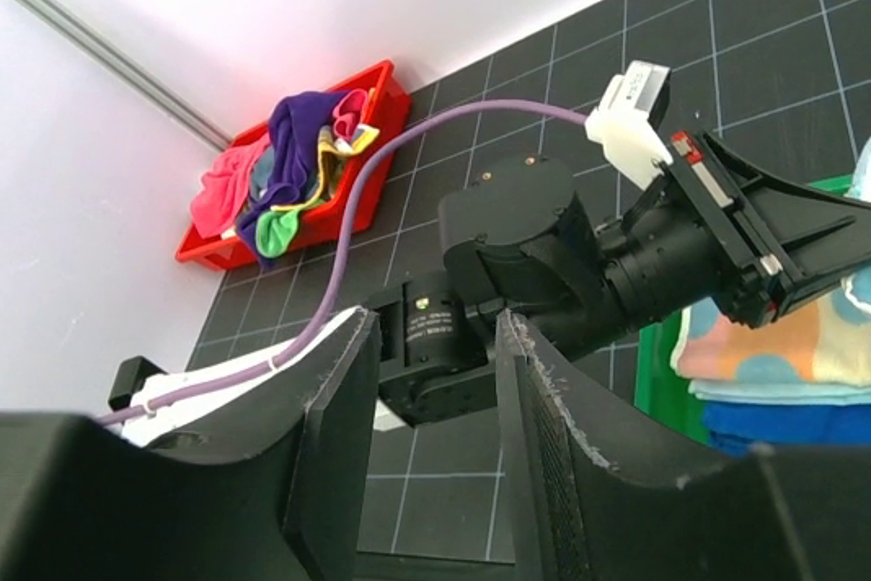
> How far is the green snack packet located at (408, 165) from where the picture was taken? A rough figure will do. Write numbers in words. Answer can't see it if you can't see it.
can't see it
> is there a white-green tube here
No.
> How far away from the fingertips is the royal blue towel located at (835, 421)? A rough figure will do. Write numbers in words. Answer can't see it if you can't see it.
Three hundred sixty-one millimetres.
